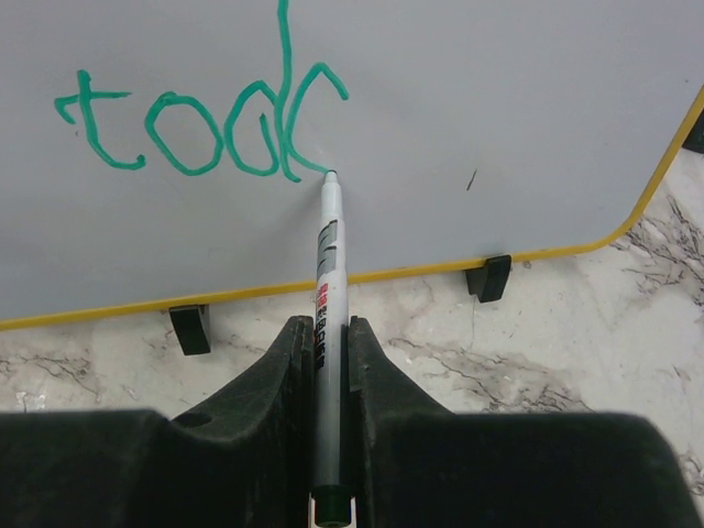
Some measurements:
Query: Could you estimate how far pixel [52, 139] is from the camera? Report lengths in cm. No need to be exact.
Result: Depth: 16 centimeters.
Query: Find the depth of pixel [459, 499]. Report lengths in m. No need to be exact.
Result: Maybe 0.03 meters.
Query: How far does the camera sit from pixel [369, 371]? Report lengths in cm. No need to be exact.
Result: Around 10 centimeters.
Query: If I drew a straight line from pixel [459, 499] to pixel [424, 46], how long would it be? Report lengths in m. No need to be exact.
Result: Somewhere around 0.16 meters.
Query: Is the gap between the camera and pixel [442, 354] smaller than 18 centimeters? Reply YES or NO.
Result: NO.
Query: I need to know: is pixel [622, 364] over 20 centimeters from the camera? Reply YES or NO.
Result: YES.
